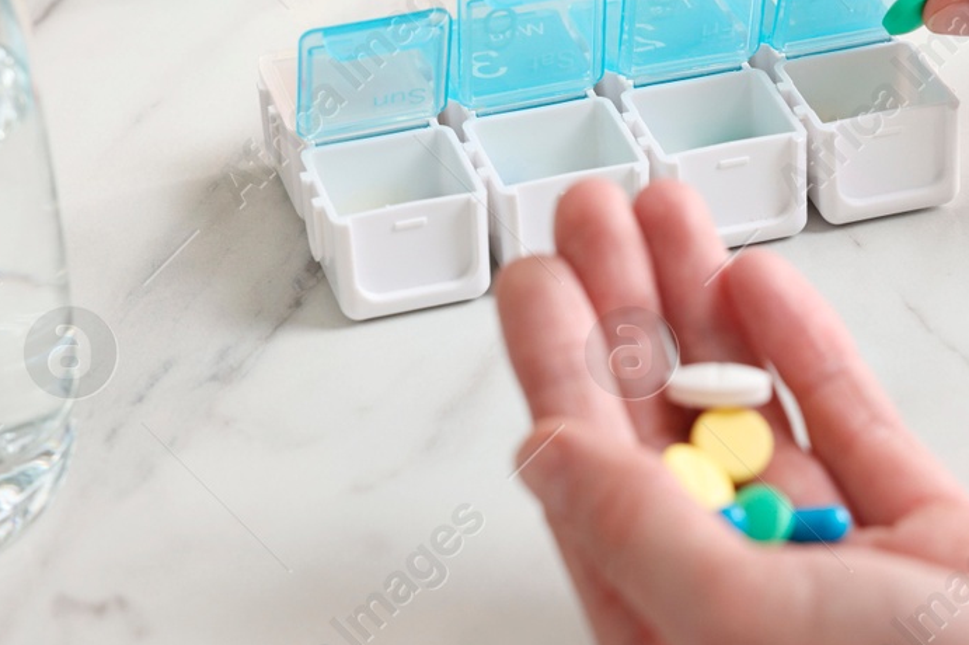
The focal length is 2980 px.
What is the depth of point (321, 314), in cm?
46.8
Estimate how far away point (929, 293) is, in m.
0.477
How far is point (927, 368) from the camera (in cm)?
46.2
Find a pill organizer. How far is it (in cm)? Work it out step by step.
Pixel: (609, 110)
Edge pixels: (272, 156), (924, 62)
Size in pixels = √((924 − 272)² + (156 − 62)²) = 659 px
True size ≈ 10.8 cm
Depth = focal length × true size ÷ size in pixels = 2980 × 10.8 ÷ 659 = 48.8 cm
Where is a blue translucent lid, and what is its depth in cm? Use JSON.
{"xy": [527, 37], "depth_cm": 48.8}
